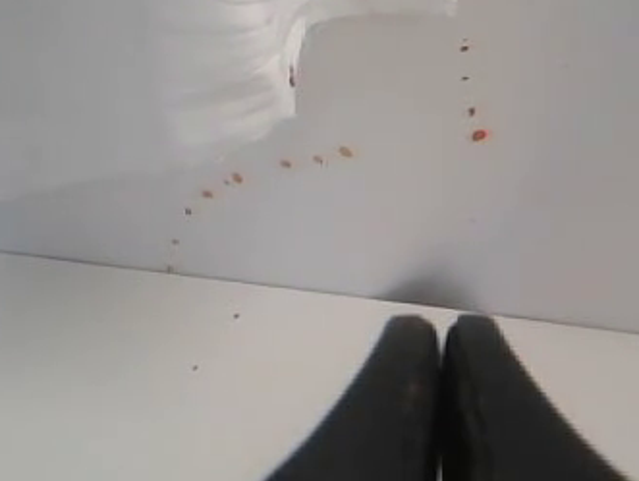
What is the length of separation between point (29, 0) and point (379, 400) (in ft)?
1.712

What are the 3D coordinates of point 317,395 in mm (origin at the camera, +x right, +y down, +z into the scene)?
(0, 98, 619)

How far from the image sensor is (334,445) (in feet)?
0.283

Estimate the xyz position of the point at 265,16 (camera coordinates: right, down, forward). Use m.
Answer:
(-0.026, -0.108, 0.459)

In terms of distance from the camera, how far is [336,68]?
57.4cm

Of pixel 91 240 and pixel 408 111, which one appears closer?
pixel 408 111

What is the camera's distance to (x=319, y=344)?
66.2 centimetres

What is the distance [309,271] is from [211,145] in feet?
0.701

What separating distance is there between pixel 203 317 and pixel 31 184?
0.148 m

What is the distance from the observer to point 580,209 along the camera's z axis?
1.905 feet

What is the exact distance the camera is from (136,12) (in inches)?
19.73

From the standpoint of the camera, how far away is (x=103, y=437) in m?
0.609

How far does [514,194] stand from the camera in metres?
0.589

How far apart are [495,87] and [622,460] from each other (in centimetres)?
22.6

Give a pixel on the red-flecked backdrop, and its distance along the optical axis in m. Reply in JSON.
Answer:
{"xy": [464, 55], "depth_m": 0.539}

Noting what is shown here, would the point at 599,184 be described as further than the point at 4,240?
No

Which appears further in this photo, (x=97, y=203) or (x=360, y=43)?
(x=97, y=203)

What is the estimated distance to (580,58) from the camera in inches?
20.34
